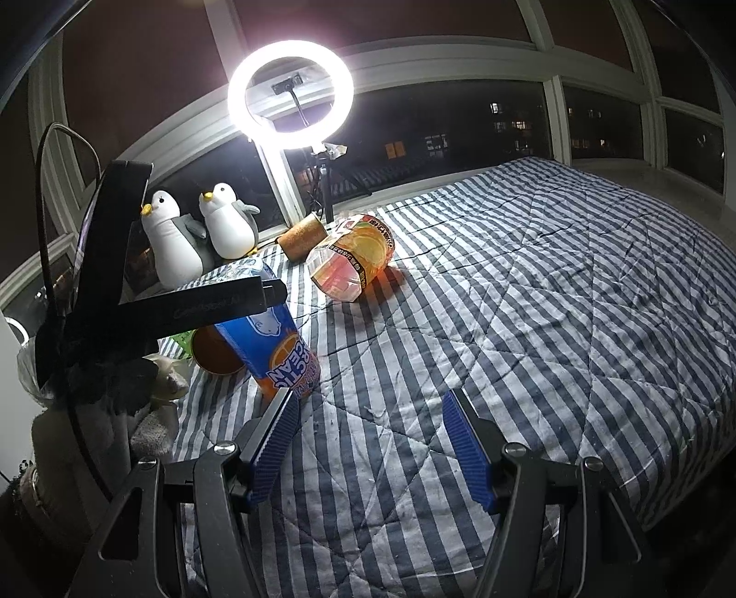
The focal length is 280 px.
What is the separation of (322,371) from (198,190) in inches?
28.46

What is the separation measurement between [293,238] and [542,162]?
632 millimetres

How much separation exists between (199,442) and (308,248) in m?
0.383

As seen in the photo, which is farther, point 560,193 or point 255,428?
point 560,193

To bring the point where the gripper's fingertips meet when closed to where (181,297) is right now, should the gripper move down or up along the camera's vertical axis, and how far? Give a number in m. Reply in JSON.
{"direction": "up", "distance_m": 0.046}

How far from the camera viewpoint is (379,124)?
644 millimetres

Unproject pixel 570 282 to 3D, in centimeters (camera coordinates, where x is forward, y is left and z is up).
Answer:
(26.9, -23.7, 4.2)

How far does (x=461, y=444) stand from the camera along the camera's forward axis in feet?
0.301

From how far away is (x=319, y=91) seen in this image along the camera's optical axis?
509mm

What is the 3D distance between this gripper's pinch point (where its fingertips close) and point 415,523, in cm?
10.5

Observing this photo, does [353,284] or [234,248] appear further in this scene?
[234,248]

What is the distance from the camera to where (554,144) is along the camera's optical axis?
0.692 metres

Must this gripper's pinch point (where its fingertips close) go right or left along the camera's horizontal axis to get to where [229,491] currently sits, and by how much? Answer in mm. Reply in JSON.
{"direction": "left", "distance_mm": 39}

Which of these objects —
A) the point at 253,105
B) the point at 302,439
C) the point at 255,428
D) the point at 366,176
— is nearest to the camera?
the point at 255,428

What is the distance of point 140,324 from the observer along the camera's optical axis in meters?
0.095

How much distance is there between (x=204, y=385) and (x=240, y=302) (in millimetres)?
244

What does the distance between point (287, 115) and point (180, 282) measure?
0.522 meters

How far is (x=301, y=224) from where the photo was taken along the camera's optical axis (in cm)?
50.3

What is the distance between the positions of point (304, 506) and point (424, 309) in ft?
0.759

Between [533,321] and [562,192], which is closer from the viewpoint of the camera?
[533,321]

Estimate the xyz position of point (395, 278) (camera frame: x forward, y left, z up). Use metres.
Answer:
(0.380, -0.036, 0.053)

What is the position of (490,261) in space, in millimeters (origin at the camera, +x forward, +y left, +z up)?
(345, -161, 75)

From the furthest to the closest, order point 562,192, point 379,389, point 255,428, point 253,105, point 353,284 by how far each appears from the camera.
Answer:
point 253,105
point 562,192
point 353,284
point 379,389
point 255,428

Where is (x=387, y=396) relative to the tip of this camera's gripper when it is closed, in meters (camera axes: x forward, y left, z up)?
(0.108, -0.015, -0.031)

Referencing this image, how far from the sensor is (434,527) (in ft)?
0.470

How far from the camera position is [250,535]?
159mm

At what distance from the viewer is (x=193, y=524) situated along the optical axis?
0.165m
